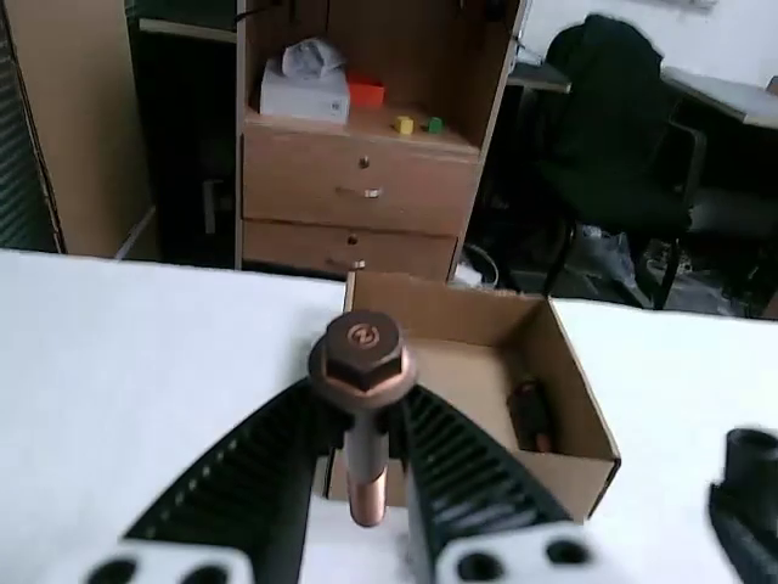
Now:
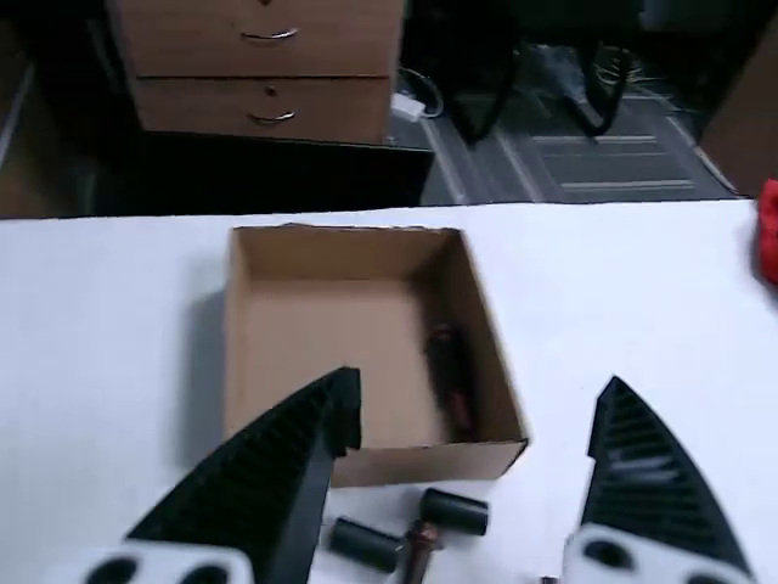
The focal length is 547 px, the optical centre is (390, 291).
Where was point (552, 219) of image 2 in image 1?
[624, 318]
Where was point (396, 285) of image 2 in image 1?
[482, 348]
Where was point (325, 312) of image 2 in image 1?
[417, 359]
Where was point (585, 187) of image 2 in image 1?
hidden
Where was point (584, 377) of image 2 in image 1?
[666, 443]
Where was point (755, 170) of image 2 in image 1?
out of view
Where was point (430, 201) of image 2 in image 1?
hidden
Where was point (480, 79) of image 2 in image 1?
[535, 258]
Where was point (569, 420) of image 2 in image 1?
[654, 475]
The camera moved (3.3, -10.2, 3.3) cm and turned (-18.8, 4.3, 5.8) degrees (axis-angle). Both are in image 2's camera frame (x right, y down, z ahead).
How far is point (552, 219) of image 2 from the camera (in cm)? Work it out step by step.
Same point in image 1: (624, 318)
Lens distortion: small
Without the rotation = (624, 318) rotated by (18.8, -4.3, -5.8) degrees = (578, 114)
Disparity in y = 114 - 219 = -105 px
Pixels from centre = 114 - 291 = -177 px
Depth = (focal length × move down - pixels from centre × move ahead) / disparity = (547 × (-10.2) - (-177) × 3.3) / (-105) = (-5579.4 - (-584.1)) / (-105) = -4995.3 / (-105) = 47.6 cm
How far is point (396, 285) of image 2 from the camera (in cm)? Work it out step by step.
Same point in image 1: (482, 348)
Lens distortion: small
Without the rotation = (482, 348) rotated by (18.8, -4.3, -5.8) degrees = (438, 159)
Disparity in y = 159 - 285 = -126 px
Pixels from centre = 159 - 291 = -132 px
Depth = (focal length × move down - pixels from centre × move ahead) / disparity = (547 × (-10.2) - (-132) × 3.3) / (-126) = (-5579.4 - (-435.6)) / (-126) = -5143.8 / (-126) = 40.8 cm
